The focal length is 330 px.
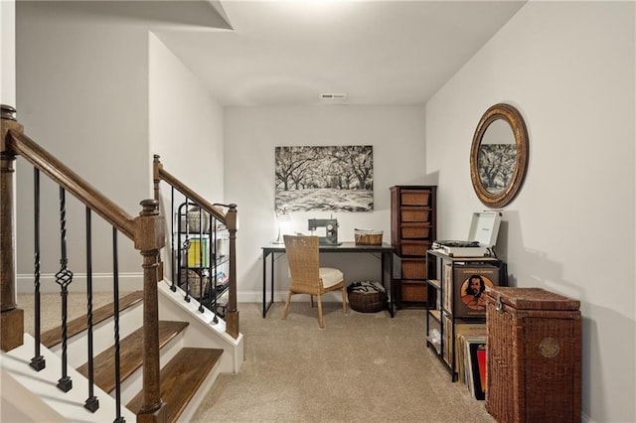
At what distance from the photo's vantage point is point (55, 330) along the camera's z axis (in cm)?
159

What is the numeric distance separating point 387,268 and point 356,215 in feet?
2.57

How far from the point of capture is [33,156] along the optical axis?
1194mm

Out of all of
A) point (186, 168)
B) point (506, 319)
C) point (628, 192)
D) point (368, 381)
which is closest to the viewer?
point (628, 192)

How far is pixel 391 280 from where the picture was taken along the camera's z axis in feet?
12.2

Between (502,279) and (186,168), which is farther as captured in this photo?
(186,168)

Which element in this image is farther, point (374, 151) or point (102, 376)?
point (374, 151)

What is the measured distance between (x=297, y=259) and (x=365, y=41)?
2100 millimetres

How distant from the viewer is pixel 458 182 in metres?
3.30

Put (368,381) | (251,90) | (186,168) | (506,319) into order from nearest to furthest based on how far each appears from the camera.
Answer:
(506,319), (368,381), (186,168), (251,90)

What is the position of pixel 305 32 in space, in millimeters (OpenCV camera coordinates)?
(-96, -1388, 2549)

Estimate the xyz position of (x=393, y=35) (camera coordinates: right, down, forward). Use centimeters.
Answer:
(59, -139, 260)

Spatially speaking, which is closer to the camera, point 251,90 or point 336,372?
point 336,372

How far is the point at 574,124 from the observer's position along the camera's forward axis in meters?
1.79

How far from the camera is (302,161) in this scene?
4312 mm

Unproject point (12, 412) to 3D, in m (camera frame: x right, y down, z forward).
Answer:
(-1.05, 0.69, 1.13)

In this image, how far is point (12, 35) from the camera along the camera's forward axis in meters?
1.34

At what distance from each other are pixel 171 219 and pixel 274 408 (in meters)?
1.68

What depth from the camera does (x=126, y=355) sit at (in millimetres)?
1779

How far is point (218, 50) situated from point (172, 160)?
40.7 inches

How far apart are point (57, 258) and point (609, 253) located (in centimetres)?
351

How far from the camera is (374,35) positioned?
2604mm

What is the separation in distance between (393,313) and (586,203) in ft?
7.55
